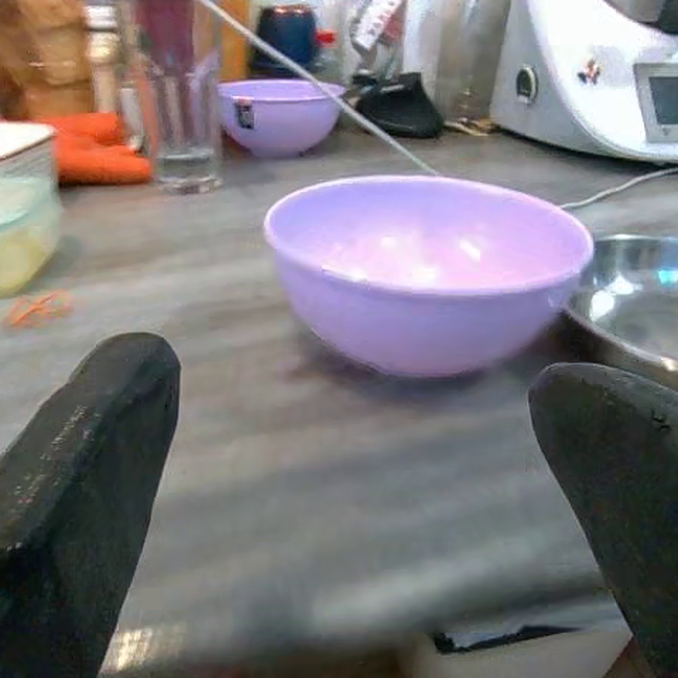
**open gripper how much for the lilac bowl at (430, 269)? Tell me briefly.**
Around 4.6 in across.

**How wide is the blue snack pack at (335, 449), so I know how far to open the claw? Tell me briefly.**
I can't see the blue snack pack here.

